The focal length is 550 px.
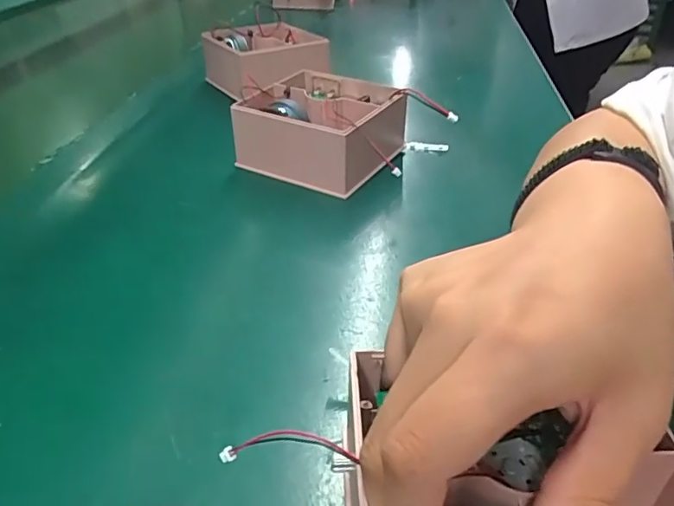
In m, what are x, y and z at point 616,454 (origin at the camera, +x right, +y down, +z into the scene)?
(0.071, 0.051, 0.140)

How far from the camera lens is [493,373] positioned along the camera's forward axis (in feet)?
0.432

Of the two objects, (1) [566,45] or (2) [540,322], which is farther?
(1) [566,45]

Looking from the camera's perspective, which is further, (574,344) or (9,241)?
(9,241)

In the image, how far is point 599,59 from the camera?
0.972m

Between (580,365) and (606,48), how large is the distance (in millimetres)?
982

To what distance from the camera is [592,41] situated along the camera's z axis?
92.6 cm

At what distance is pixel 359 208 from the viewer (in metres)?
0.406

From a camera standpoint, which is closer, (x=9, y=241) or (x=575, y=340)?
(x=575, y=340)

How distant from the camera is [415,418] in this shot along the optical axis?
0.433ft

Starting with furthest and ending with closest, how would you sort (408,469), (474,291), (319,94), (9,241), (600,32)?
(600,32) > (319,94) > (9,241) > (474,291) > (408,469)

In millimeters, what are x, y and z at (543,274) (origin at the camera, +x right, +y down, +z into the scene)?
(56, 6, 150)

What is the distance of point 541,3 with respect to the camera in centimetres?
96.3

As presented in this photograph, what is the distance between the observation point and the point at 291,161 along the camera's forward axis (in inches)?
15.70

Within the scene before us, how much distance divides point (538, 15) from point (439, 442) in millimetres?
1018

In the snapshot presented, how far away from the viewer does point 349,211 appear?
40.4cm

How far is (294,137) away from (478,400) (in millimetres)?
286

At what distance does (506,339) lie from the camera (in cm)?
13.5

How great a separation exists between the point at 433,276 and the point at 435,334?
0.027m

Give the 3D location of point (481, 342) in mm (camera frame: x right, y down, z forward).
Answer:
(36, 22, 136)

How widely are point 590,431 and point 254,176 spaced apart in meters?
0.326

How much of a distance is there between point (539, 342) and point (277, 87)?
1.141 ft

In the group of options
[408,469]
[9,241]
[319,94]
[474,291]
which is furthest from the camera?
[319,94]
